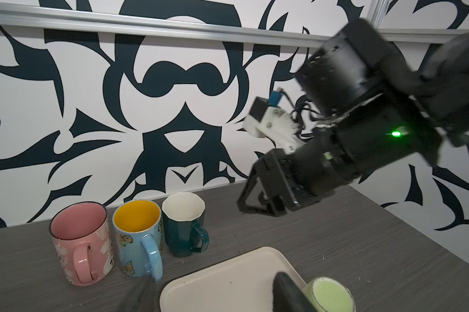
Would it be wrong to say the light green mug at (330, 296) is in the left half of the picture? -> yes
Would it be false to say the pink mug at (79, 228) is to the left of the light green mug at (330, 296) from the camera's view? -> no
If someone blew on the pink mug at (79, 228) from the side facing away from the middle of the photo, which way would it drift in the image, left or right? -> right
